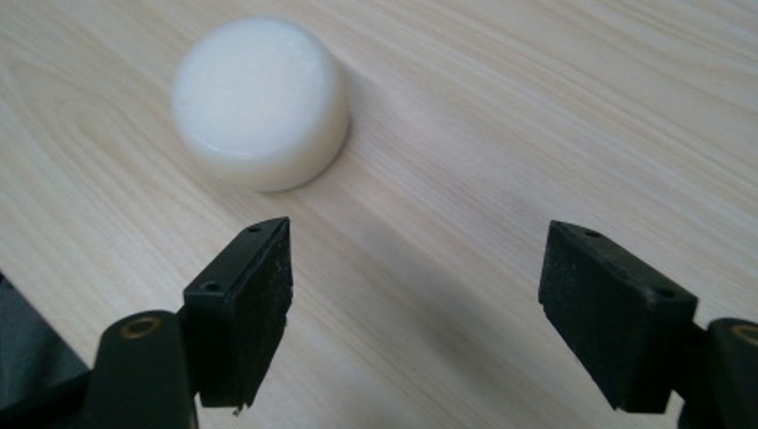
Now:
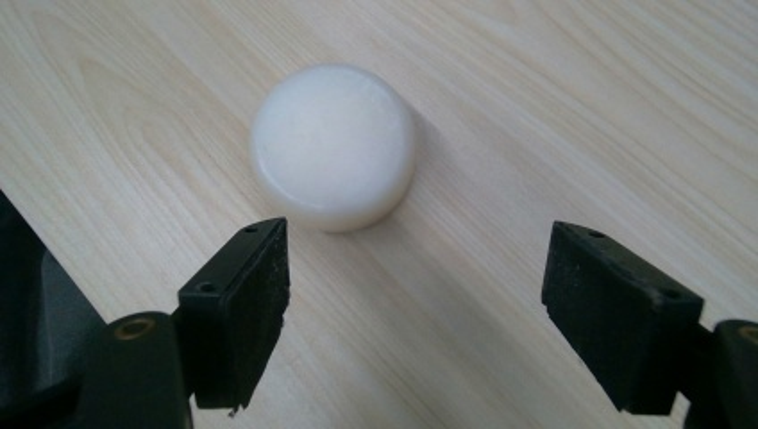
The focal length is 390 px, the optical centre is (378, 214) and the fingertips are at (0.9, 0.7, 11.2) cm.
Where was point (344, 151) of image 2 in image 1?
[263, 96]
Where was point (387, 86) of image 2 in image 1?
[305, 32]
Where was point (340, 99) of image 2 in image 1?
[256, 47]
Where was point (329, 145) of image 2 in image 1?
[249, 92]
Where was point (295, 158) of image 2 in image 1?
[216, 109]
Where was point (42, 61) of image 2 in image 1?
out of view
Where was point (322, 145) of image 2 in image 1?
[241, 93]
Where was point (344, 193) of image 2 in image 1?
[267, 137]
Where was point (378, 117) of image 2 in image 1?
[296, 59]
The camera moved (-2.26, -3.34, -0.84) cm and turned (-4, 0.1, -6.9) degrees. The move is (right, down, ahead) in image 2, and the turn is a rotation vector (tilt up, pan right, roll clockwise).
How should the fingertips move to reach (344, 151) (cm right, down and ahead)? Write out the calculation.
Match in image 1: (263, 96)
Lens distortion: small
Corrected for the turn = (263, 96) rotated by (4, -0.1, 6.9) degrees = (276, 52)
Shift in y = 52 - 151 = -99 px
Pixels from centre = 52 - 214 = -162 px
Depth = (focal length · move down - pixels from centre · move ahead) / shift = (390 · (-3.34) - (-162) · (-0.84)) / (-99) = (-1302.6 - 136.08) / (-99) = -1438.68 / (-99) = 14.5 cm
Right of the camera = (x - centre x) · depth / focal length = (344 - 378) · 14.5 / 390 = -1.3 cm
Down from the camera = (y - centre y) · depth / focal length = (151 - 214) · 14.5 / 390 = -2.3 cm
Offset = (right, down, depth) - fingertips = (-1.3, -2.3, 14.5) - (0.9, 0.7, 11.2) = (-2.2, -3.0, 3.3) cm
If I closed now, would that point be between the fingertips? no
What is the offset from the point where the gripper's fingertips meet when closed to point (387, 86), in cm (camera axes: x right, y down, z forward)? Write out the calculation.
Match in image 1: (305, 32)
Lens distortion: small
Corrected for the turn = (305, 32) rotated by (4, -0.1, 6.9) degrees = (326, -10)
Shift in y = -10 - 86 = -96 px
Pixels from centre = -10 - 214 = -224 px
Depth = (focal length · move down - pixels from centre · move ahead) / shift = (390 · (-3.34) - (-224) · (-0.84)) / (-96) = (-1302.6 - 188.16) / (-96) = -1490.76 / (-96) = 15.5 cm
Right of the camera = (x - centre x) · depth / focal length = (387 - 378) · 15.5 / 390 = 0.4 cm
Down from the camera = (y - centre y) · depth / focal length = (86 - 214) · 15.5 / 390 = -5.1 cm
Offset = (right, down, depth) - fingertips = (0.4, -5.1, 15.5) - (0.9, 0.7, 11.2) = (-0.5, -5.8, 4.3) cm
If I closed now, would that point be between the fingertips? no
